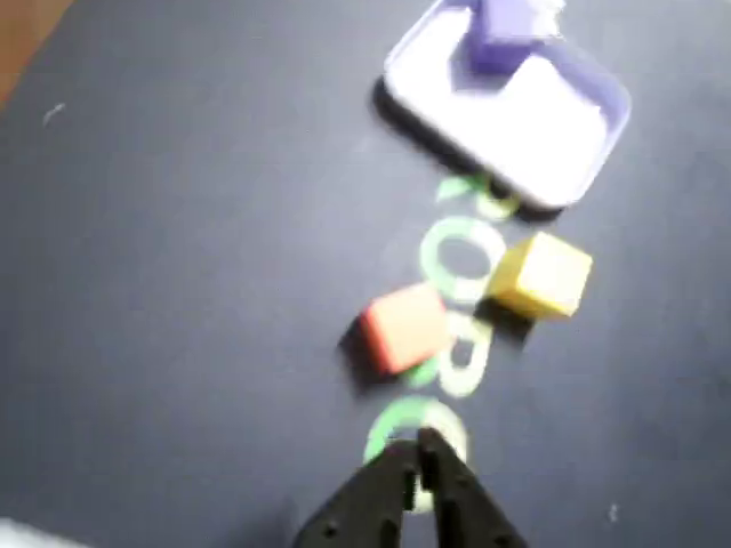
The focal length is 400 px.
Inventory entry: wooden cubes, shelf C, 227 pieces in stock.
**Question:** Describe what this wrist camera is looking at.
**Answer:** The camera looks down at a dark surface with pale green and yellowish lettering on it. A reddish-orange block and a yellow block sit by the lettering, and a pale tray with a purple block in it is near the top. The dark tips of a gripper show at the bottom, and the picture is rather blurry.

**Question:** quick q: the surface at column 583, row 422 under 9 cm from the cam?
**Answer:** No.

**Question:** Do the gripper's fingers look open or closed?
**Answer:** The gripper looks closed or nearly closed, with its fingertips close together.

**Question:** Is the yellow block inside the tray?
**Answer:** No, the yellow block is on the dark surface outside the tray.

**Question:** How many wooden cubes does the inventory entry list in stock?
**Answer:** The entry lists 227 pieces in stock.

